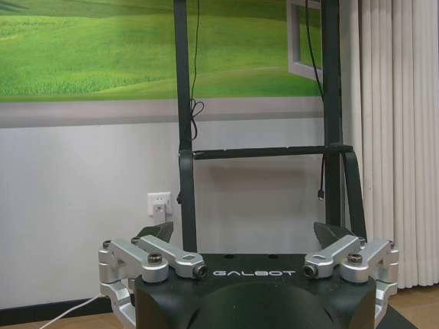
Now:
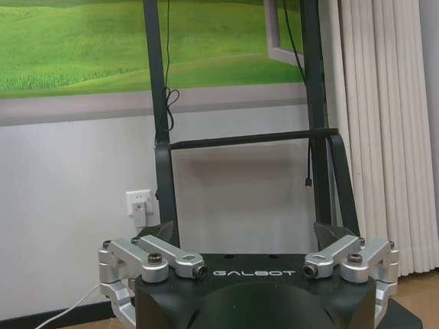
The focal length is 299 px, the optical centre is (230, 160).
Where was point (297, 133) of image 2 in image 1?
[313, 148]
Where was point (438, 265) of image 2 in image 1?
out of view
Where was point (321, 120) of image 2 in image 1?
[336, 134]
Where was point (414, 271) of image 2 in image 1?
[418, 284]
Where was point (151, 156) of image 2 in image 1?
[174, 162]
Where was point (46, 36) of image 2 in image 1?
[81, 44]
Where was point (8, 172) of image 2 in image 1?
[41, 170]
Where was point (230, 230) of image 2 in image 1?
[243, 234]
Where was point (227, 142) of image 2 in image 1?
[247, 155]
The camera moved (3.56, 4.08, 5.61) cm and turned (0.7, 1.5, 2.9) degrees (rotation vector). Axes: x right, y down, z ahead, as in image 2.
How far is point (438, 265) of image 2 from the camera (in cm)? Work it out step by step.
Match in image 1: out of view, so can't triangulate
Estimated depth ≈ 110.6 cm
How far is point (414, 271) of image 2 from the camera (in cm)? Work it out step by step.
Match in image 1: (418, 284)
Lens distortion: small
With the camera's turn undone = (418, 284) rotated by (-0.7, -1.5, -2.9) degrees = (414, 277)
Shift in y = 277 - 271 = 6 px, too small to triangulate
Estimated depth ≈ 108.7 cm
